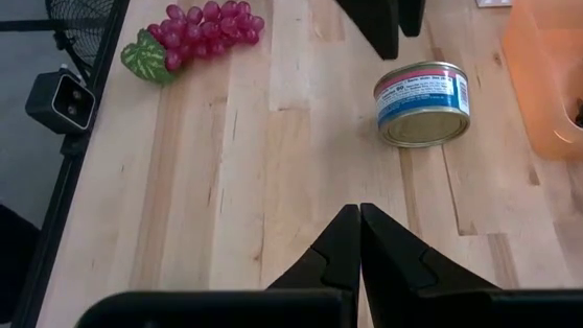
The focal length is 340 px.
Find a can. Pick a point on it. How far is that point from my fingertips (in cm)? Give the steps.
Where the fingertips would meet: pixel (365, 224), depth ~ 10.9 cm
Can: pixel (421, 92), depth ~ 27.4 cm
Ahead = object depth - fingertip depth = 27.4 - 10.9 = 16.5 cm
Right of the fingertips ~ 6.1 cm
Down from the fingertips ~ -7.8 cm
Straight-line distance = sqrt(ahead**2 + right**2 + down**2) = sqrt(16.5**2 + 6.1**2 + (-7.8)**2) = 19.2 cm
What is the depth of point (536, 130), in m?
0.327
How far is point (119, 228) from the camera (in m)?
0.313
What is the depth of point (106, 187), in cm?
33.0
